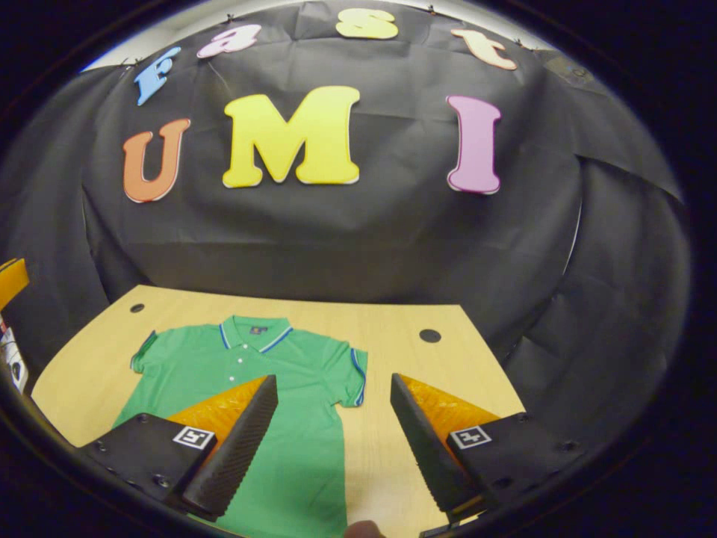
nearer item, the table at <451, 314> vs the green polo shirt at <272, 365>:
The green polo shirt
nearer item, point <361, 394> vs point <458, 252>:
Point <361, 394>
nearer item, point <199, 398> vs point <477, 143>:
Point <199, 398>
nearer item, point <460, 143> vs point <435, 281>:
Point <460, 143>
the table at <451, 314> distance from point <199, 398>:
644mm
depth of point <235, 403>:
92mm
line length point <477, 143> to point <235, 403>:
671mm
